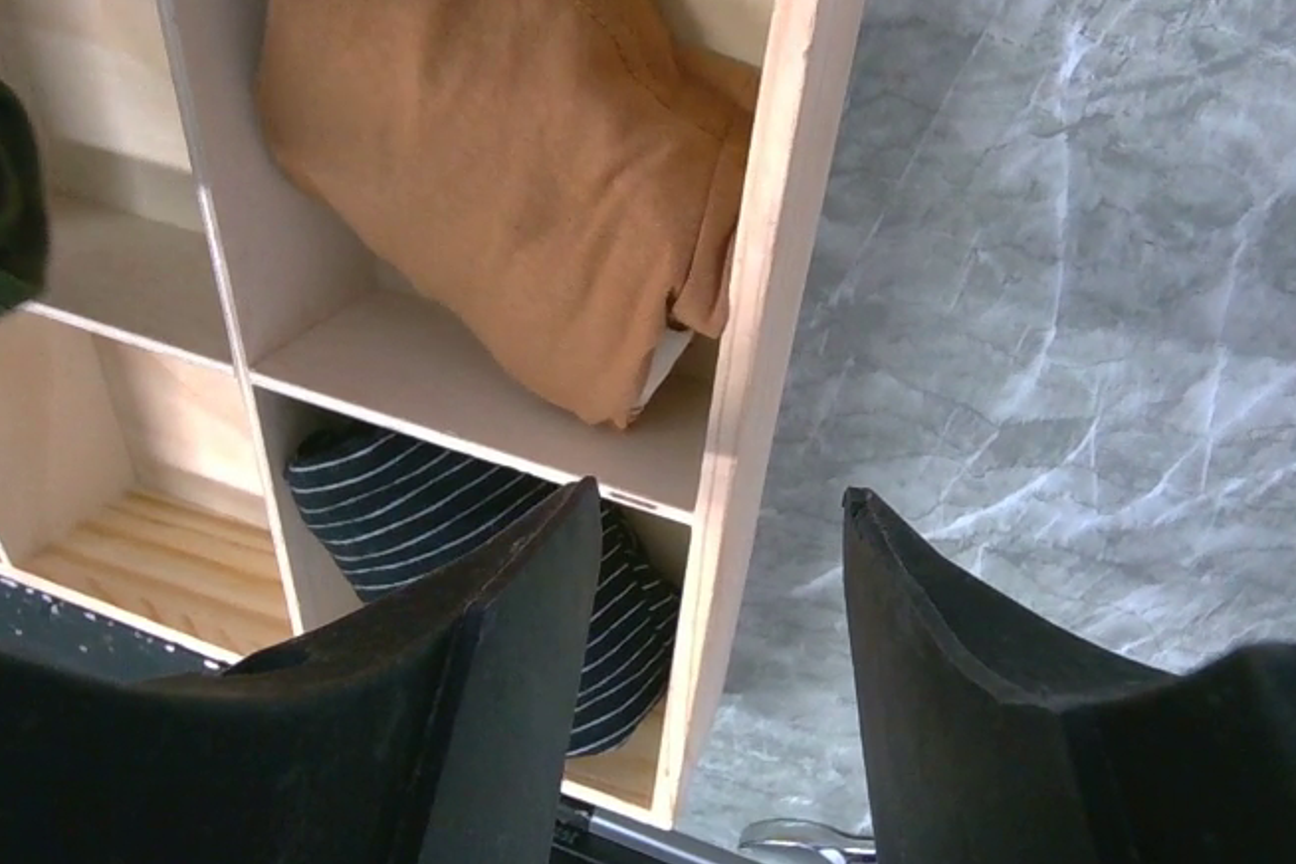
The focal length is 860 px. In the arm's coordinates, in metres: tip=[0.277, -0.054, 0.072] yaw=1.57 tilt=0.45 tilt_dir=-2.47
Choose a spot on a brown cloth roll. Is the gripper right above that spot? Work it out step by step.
Brown cloth roll: at (496, 117)
Spot straight below the gripper: (744, 452)
Offset right in the picture ≈ -0.046 m
Offset up in the picture ≈ 0.058 m
Picture right, in the arm's axes = (cos(yaw), sin(yaw)) = (cos(1.57), sin(1.57)) = (0.001, 1.000)
Picture up, in the arm's axes = (-sin(yaw), cos(yaw)) = (-1.000, 0.001)
Move = offset right * picture right + offset up * picture up = -0.046 * (0.001, 1.000) + 0.058 * (-1.000, 0.001) = (-0.058, -0.046) m
Goal = tip + move = (0.277, -0.054) + (-0.058, -0.046) = (0.219, -0.100) m
Distance to move = sqrt((-0.058)^2 + (-0.046)^2) = 0.074 m
Lined up (within 0.02 m)? 0.074 >= 0.02, so no
